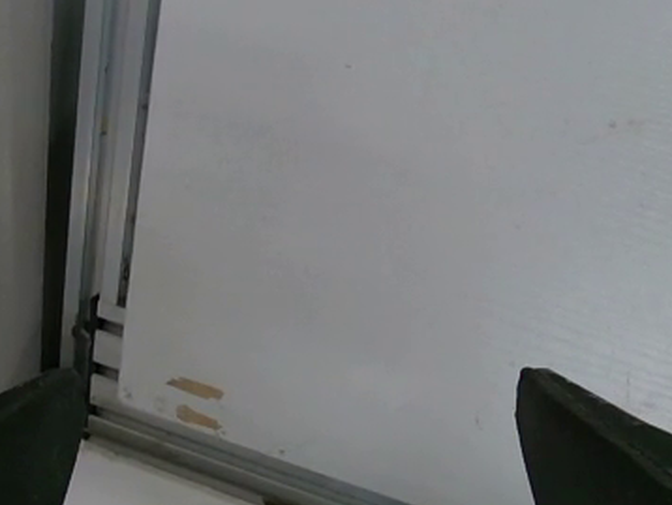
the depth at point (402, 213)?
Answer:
Roughly 0.330m
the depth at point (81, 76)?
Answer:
Roughly 0.380m
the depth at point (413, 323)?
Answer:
Roughly 0.345m
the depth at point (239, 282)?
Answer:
Roughly 0.361m
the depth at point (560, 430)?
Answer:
Roughly 0.122m
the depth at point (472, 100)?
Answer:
Roughly 0.308m
